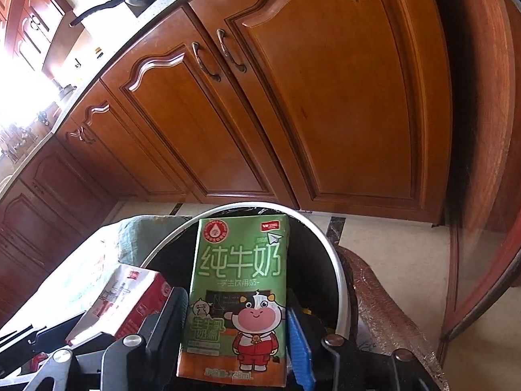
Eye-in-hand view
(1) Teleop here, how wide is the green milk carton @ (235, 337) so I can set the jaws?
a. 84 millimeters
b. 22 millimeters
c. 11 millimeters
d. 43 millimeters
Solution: d. 43 millimeters
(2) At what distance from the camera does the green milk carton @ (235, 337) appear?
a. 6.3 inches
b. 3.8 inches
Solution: b. 3.8 inches
